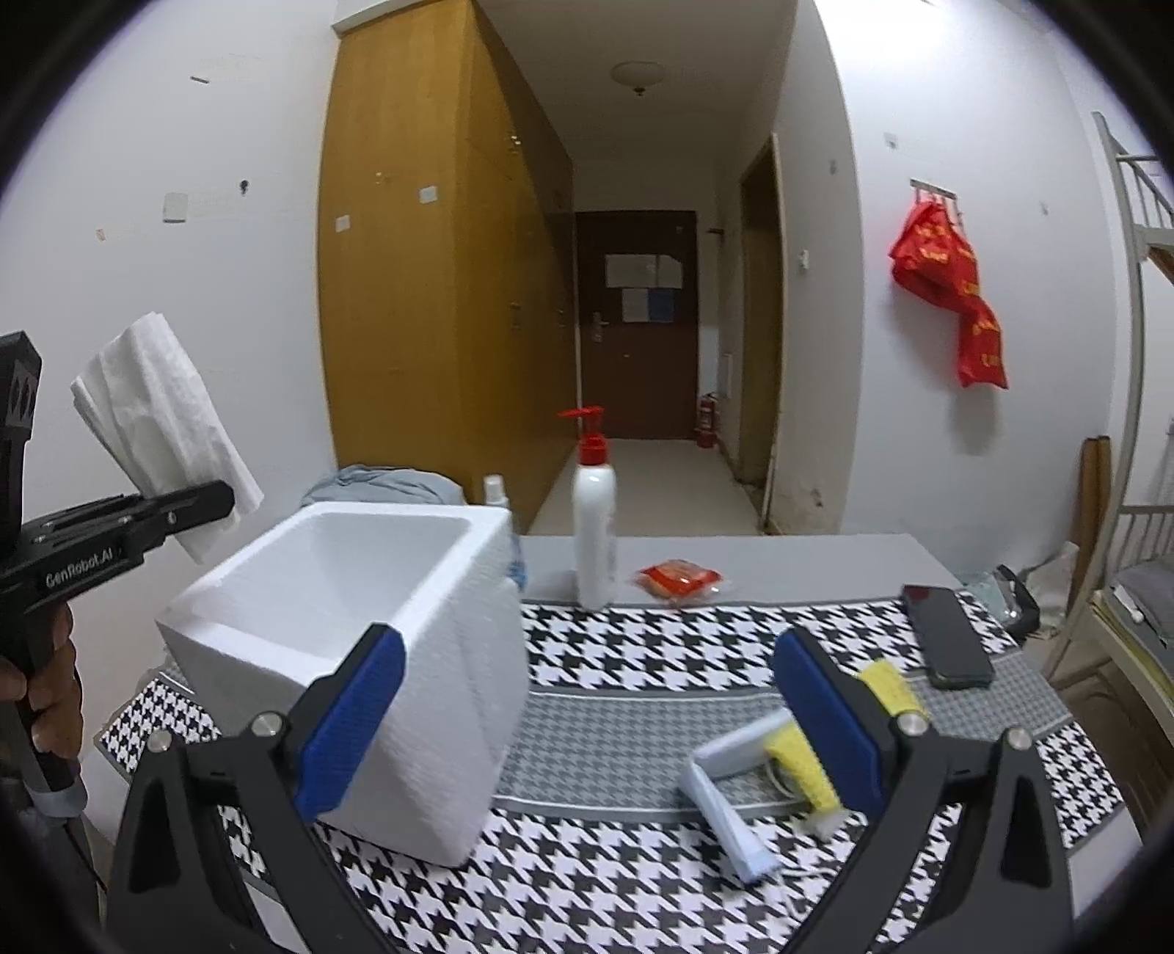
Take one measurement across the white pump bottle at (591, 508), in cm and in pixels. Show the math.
Real span: about 4.1 cm
Edges: (572, 510), (616, 506)
Span in the image = sqrt((616 - 572)^2 + (510 - 506)^2) = 44 px
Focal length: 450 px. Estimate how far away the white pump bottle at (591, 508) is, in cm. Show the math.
Distance from the camera = focal length * real span / span in the image = 450 * 4.1 / 44 = 41.9 cm
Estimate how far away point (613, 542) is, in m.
0.44
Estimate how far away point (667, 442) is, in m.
3.89
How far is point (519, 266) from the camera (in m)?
1.97
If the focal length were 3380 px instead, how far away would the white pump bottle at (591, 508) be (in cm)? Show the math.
Distance from the camera = focal length * real span / span in the image = 3380 * 4.1 / 44 = 315.0 cm
